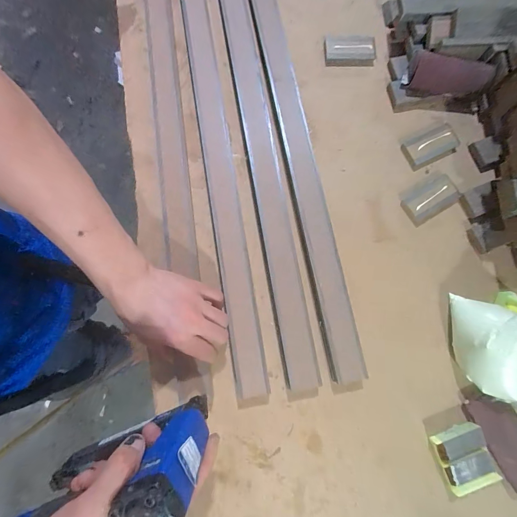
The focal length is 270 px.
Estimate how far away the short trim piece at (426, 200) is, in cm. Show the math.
Endpoints: (405, 213), (453, 183)
True span ≈ 8.4 cm
Span in pixels = √((453 − 405)² + (213 − 183)²) = 57 px
Distance from the camera = focal length × true span / span in pixels = 270 × 8.4 / 57 = 39.8 cm
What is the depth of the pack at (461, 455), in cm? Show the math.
Endpoints: (452, 426), (479, 490)
True span ≈ 8.8 cm
Span in pixels = √((479 − 452)² + (490 − 426)²) = 69 px
Distance from the camera = focal length × true span / span in pixels = 270 × 8.8 / 69 = 34.4 cm
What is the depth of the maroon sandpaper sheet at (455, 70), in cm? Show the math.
Endpoints: (406, 70), (487, 87)
True span ≈ 12.7 cm
Span in pixels = √((487 − 406)² + (87 − 70)²) = 83 px
Distance from the camera = focal length × true span / span in pixels = 270 × 12.7 / 83 = 41.3 cm
